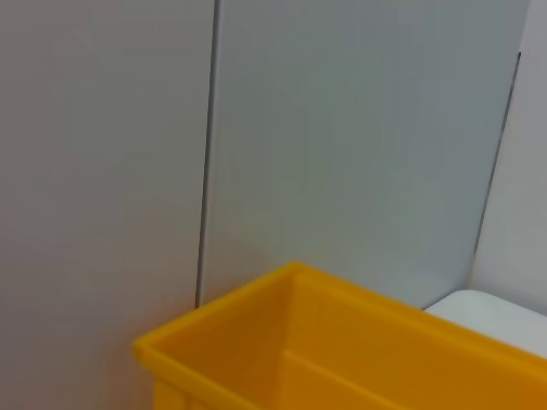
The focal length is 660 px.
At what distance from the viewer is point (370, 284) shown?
55.3 cm

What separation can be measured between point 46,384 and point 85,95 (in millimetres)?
139

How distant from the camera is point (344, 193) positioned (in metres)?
0.48

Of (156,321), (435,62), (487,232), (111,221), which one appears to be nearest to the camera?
(111,221)

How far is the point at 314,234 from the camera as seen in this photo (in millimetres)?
461

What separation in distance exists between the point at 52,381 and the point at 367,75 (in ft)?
0.91

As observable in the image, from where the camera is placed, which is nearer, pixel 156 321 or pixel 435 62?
pixel 156 321

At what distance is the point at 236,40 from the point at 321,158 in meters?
0.12

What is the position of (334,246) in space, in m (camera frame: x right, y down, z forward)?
(0.045, 0.031, 0.489)

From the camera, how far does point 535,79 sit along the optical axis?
64.5 centimetres

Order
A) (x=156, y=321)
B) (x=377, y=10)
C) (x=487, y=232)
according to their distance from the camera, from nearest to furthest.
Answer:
(x=156, y=321)
(x=377, y=10)
(x=487, y=232)

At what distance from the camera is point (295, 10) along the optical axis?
37.4 centimetres

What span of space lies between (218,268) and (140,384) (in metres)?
0.08

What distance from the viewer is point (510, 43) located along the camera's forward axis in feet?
2.05

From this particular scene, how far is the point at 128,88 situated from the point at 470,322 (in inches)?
18.03

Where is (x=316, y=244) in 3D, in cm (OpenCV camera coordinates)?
(3.0, 2.8, 46.7)

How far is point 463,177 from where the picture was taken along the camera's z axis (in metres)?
0.64

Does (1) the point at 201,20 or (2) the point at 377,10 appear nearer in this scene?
(1) the point at 201,20

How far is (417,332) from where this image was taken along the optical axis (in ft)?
1.24

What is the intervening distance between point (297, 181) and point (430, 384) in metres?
0.14

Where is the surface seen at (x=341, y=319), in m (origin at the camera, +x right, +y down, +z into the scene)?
(0.042, 0.070, 0.408)

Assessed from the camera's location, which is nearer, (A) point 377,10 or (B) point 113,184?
(B) point 113,184

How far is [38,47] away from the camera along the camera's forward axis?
0.26 m
